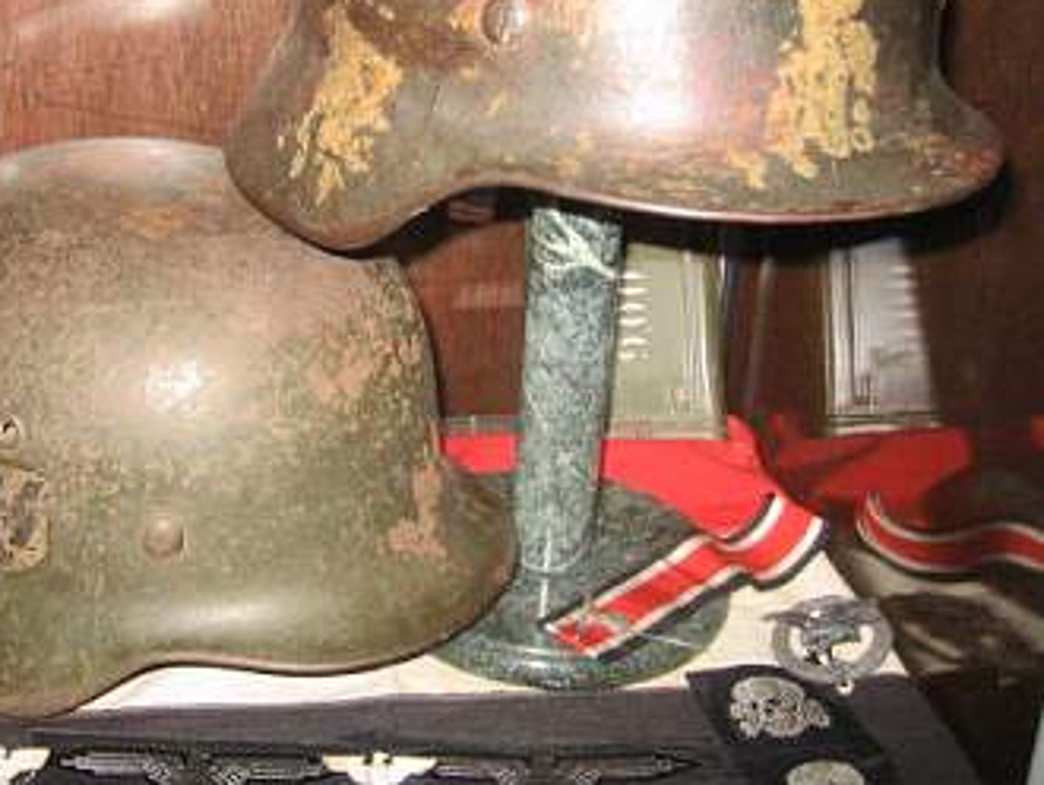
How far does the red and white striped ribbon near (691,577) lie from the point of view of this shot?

about 811mm

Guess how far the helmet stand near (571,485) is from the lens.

about 786mm

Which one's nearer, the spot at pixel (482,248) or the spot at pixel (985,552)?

the spot at pixel (985,552)

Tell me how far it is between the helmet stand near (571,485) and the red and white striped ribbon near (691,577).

about 70mm

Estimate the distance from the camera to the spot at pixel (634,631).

about 776mm

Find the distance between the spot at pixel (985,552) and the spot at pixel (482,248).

about 276mm

